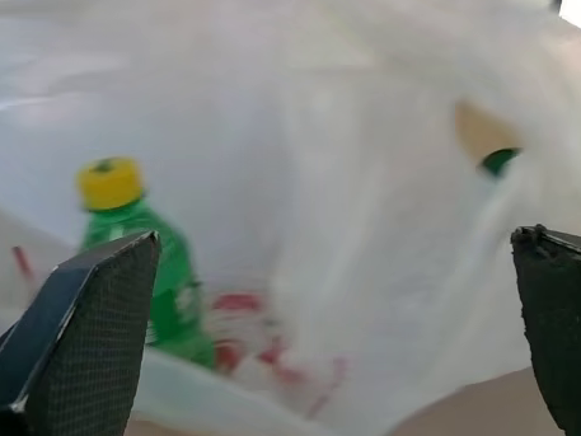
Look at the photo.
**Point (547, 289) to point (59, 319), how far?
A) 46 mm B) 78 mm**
B)

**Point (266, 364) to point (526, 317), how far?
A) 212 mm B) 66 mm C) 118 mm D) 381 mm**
A)

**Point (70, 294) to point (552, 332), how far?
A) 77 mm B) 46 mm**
A)

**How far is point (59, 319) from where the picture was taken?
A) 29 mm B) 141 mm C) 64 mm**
C)

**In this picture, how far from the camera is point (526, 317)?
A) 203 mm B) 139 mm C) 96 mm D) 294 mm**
C)

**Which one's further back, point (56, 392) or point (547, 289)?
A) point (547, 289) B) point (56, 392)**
A)

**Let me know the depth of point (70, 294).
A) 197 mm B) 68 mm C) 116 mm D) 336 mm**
B)

